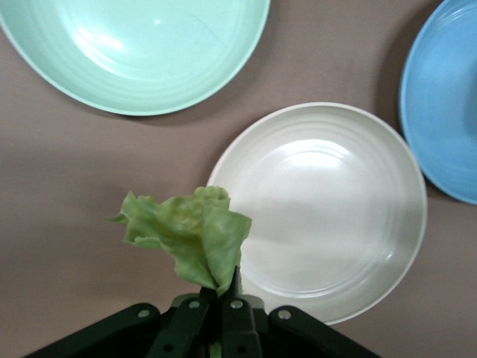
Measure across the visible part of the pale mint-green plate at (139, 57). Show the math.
Real span: about 15.9 cm
Edges: (23, 57), (248, 57)
Span in the image = 248 - 23 = 225 px
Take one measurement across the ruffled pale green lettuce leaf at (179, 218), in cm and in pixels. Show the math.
Real span: about 5.6 cm
Edges: (145, 196), (240, 257)
Span in the image = sqrt((240 - 145)^2 + (257 - 196)^2) = 113 px
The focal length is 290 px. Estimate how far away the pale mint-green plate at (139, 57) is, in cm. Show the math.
Distance from the camera = focal length * real span / span in the image = 290 * 15.9 / 225 = 20.5 cm
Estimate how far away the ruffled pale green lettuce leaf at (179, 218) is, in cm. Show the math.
Distance from the camera = focal length * real span / span in the image = 290 * 5.6 / 113 = 14.4 cm
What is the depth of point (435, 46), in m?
0.249
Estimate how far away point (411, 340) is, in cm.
30.1
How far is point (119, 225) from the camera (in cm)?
25.3
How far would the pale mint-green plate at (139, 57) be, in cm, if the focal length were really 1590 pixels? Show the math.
Distance from the camera = focal length * real span / span in the image = 1590 * 15.9 / 225 = 112.4 cm
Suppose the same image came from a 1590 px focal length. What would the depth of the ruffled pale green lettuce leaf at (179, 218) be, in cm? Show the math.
Distance from the camera = focal length * real span / span in the image = 1590 * 5.6 / 113 = 78.8 cm
